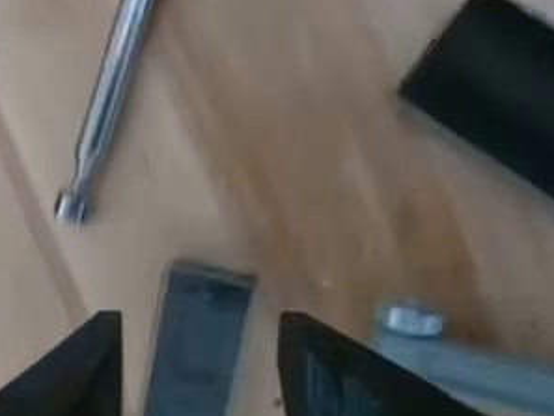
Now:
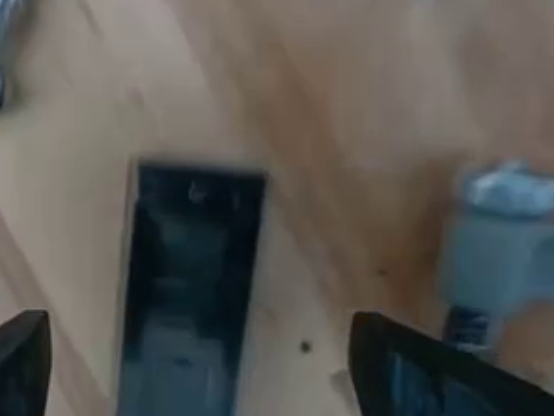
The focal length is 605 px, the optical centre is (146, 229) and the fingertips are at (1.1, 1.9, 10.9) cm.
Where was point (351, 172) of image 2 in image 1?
[315, 290]
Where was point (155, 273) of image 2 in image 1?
[174, 342]
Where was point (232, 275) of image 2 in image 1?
[225, 347]
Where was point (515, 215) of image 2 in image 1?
[412, 336]
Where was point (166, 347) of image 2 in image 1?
[177, 392]
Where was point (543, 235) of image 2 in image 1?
[431, 351]
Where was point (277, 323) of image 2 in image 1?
[256, 385]
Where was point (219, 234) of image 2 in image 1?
[218, 320]
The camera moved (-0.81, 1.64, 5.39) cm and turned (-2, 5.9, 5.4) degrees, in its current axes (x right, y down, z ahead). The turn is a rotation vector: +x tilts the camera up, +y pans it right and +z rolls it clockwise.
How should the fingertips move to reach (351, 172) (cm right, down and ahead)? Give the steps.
Same point in image 1: (315, 290)
Lens distortion: small
Corrected for the turn = (315, 290) rotated by (2, -5.9, -5.4) degrees = (253, 255)
Disparity in x = 253 - 351 = -98 px
Pixels from centre = 253 - 146 = 107 px
Depth = (focal length × move right - pixels from centre × move ahead) / disparity = (605 × (-0.81) - 107 × 5.39) / (-98) = (-490.05 - 576.73) / (-98) = -1066.78 / (-98) = 10.9 cm
Right of the camera = (x - centre x) × depth / focal length = (351 - 146) × 10.9 / 605 = 3.7 cm
Down from the camera = (y - centre y) × depth / focal length = (172 - 229) × 10.9 / 605 = -1.0 cm
Offset = (right, down, depth) - fingertips = (3.7, -1.0, 10.9) - (1.1, 1.9, 10.9) = (2.6, -2.9, 0.0) cm
Would the fingertips close on that exact spot? no
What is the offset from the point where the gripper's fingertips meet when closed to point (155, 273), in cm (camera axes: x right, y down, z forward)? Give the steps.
Same point in image 1: (174, 342)
Lens distortion: small
Corrected for the turn = (174, 342) rotated by (2, -5.9, -5.4) degrees = (121, 320)
Disparity in y = 320 - 273 = 47 px
Pixels from centre = 320 - 229 = 91 px
Depth = (focal length × move down - pixels from centre × move ahead) / disparity = (605 × 1.64 - 91 × 5.39) / 47 = (992.2 - 490.49) / 47 = 501.71 / 47 = 10.7 cm
Right of the camera = (x - centre x) × depth / focal length = (155 - 146) × 10.7 / 605 = 0.2 cm
Down from the camera = (y - centre y) × depth / focal length = (273 - 229) × 10.7 / 605 = 0.8 cm
Offset = (right, down, depth) - fingertips = (0.2, 0.8, 10.7) - (1.1, 1.9, 10.9) = (-0.9, -1.1, -0.2) cm
Would the fingertips close on that exact spot? maybe
